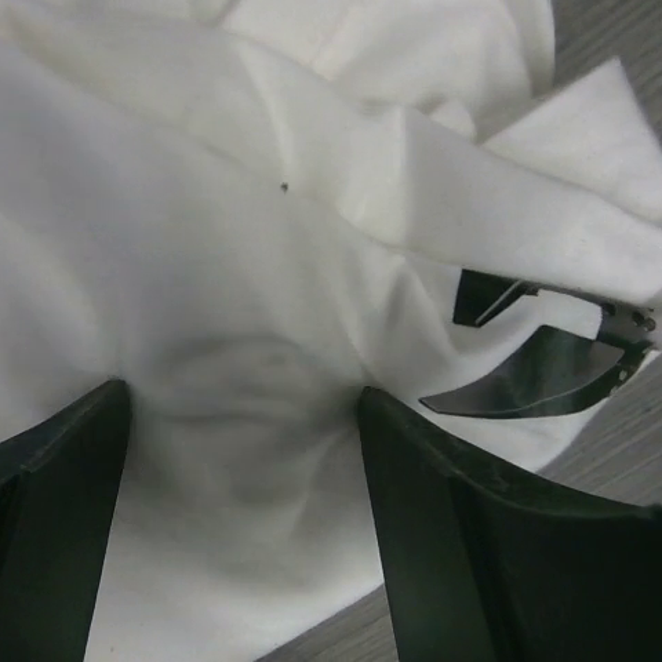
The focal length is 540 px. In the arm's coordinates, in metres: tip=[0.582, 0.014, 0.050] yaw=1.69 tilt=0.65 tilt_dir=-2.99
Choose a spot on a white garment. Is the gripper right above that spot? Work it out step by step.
White garment: at (224, 275)
Spot straight below the gripper: (243, 394)
Offset right in the picture: about -0.005 m
Offset up in the picture: about 0.035 m
Picture right, in the arm's axes = (cos(yaw), sin(yaw)) = (cos(1.69), sin(1.69)) = (-0.119, 0.993)
Picture up, in the arm's axes = (-sin(yaw), cos(yaw)) = (-0.993, -0.119)
Move = offset right * picture right + offset up * picture up = -0.005 * (-0.119, 0.993) + 0.035 * (-0.993, -0.119) = (-0.034, -0.009) m
Target = tip + move = (0.582, 0.014) + (-0.034, -0.009) = (0.548, 0.005) m
Length of the move = sqrt((-0.034)^2 + (-0.009)^2) = 0.035 m
Lined up (within 0.02 m)? 0.035 >= 0.02, so no
